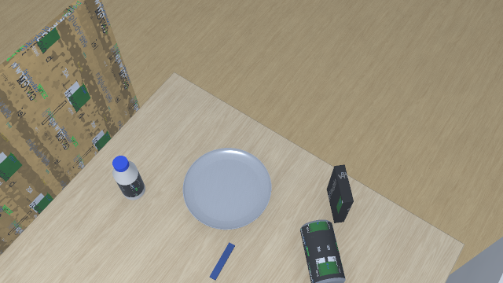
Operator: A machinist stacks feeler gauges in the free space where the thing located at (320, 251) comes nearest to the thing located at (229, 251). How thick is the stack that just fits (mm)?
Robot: 136
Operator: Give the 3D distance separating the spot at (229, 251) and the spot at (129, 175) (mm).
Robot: 252
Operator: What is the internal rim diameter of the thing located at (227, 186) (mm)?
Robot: 188
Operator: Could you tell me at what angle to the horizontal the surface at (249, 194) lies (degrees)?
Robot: 0
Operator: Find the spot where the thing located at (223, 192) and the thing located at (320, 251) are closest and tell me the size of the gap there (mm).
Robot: 87
